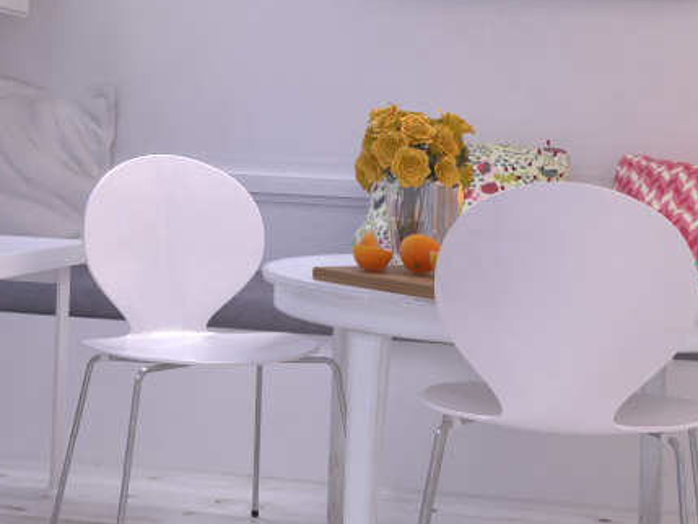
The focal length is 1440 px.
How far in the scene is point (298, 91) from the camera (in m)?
4.52

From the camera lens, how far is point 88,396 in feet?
12.9

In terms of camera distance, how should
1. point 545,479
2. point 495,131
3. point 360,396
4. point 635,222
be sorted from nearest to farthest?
point 635,222, point 360,396, point 545,479, point 495,131

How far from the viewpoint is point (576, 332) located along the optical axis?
2.33m

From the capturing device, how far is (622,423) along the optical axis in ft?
8.11

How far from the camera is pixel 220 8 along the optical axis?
4.56 meters

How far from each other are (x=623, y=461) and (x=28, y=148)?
2100 mm

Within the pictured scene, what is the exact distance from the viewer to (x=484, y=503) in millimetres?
3647

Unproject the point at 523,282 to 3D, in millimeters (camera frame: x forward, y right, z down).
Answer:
(2338, 283, 33)

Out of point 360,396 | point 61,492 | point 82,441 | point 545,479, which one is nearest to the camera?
point 360,396

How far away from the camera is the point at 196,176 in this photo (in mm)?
3308

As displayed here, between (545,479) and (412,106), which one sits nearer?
(545,479)

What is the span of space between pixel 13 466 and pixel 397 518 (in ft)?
3.53

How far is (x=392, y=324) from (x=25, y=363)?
67.3 inches

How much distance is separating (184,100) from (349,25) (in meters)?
0.58

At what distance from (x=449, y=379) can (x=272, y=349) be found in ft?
2.45

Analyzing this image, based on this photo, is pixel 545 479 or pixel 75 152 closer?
pixel 545 479

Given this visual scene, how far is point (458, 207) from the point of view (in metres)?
3.08

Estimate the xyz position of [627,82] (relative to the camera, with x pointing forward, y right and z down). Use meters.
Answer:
(4.31, 0.84, -0.54)

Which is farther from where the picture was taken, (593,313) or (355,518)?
(355,518)

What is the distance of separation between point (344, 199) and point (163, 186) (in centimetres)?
129

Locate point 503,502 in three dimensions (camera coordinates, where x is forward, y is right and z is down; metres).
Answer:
(3.67, 0.39, 0.61)

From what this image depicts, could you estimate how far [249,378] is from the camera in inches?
151
